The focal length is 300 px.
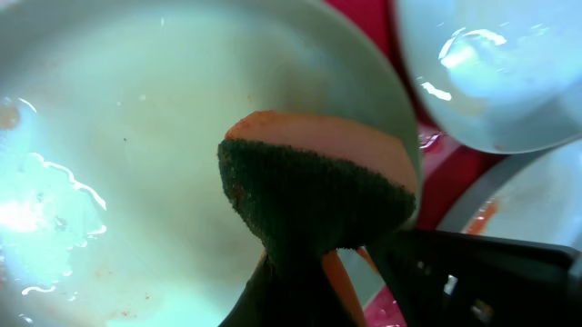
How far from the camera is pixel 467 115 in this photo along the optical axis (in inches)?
5.86

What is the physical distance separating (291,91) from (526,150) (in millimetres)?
126

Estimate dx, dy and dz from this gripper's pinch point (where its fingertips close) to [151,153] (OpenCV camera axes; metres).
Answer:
(-0.053, -0.038, 0.018)

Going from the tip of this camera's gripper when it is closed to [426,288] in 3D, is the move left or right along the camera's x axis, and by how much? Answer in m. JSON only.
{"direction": "right", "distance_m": 0.060}

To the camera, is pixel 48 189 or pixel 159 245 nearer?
pixel 48 189

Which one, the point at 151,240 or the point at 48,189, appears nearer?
the point at 48,189

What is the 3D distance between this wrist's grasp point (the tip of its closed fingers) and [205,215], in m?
0.052

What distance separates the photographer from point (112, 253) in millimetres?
125

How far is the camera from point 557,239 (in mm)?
225

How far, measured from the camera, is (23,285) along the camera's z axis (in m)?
0.119

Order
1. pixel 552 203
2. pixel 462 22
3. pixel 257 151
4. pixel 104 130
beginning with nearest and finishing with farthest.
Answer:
1. pixel 257 151
2. pixel 104 130
3. pixel 462 22
4. pixel 552 203

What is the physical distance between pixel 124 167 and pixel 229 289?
0.266 ft

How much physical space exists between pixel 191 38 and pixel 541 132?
0.579ft

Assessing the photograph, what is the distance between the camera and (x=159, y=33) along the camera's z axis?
98mm

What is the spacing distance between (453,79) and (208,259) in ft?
0.473

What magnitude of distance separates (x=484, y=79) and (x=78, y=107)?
17.4cm

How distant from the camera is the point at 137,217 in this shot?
0.401ft

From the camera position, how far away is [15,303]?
121mm

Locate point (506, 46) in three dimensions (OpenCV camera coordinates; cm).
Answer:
(10.2, -5.6, 13.9)

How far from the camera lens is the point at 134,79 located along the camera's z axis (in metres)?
0.101

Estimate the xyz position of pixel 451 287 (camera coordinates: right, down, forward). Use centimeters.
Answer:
(6.1, 4.7, 11.1)

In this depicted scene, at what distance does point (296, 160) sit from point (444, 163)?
0.129 m

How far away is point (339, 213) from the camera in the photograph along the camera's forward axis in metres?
0.066

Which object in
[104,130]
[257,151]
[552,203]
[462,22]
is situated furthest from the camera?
[552,203]

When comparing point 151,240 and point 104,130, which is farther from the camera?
point 151,240

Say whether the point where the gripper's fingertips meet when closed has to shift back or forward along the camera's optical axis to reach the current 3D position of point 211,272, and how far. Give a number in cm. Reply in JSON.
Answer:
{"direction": "forward", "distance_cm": 4.9}

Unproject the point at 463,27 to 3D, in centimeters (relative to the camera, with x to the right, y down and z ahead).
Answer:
(7.6, -6.0, 12.9)
